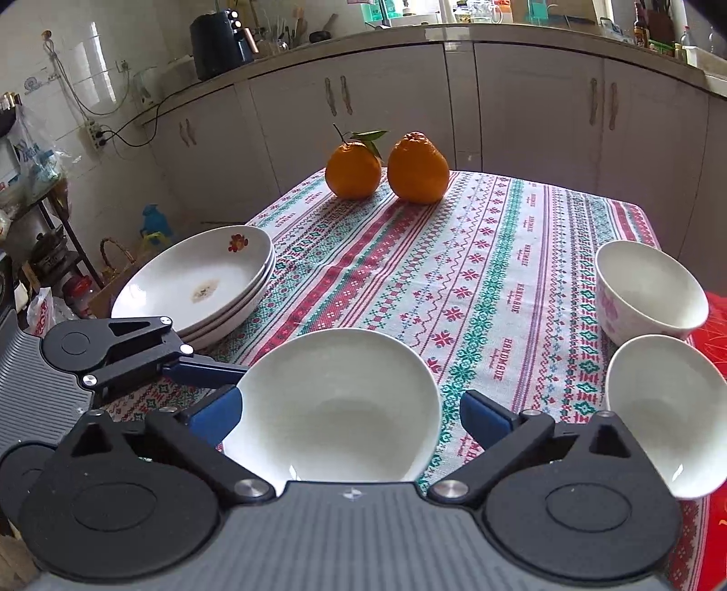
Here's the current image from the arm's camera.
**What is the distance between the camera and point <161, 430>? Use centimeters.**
Approx. 7.7 centimeters

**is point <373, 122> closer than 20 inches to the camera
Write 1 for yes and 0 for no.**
0

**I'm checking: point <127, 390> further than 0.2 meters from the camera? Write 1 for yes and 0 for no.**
0

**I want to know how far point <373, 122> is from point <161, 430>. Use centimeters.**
Approx. 113.1 centimeters

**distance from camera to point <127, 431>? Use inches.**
Approx. 3.0 inches

